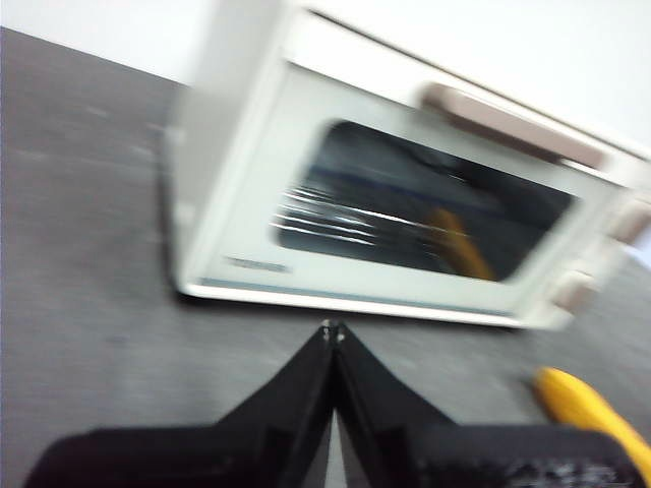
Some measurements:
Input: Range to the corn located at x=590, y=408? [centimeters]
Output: 35.0 cm
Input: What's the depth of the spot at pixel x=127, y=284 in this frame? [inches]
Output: 11.8 in
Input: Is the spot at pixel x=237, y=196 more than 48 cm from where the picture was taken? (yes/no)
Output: no
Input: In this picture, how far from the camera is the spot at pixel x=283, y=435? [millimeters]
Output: 67 mm
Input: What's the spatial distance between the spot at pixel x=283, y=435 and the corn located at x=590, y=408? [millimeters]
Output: 360 mm
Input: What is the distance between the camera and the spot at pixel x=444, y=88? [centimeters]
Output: 23.9 cm
